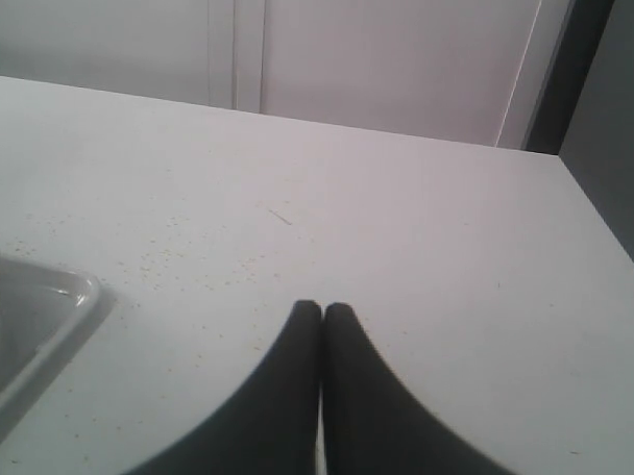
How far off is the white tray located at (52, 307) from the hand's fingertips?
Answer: 318 mm
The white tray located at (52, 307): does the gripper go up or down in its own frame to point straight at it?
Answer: down
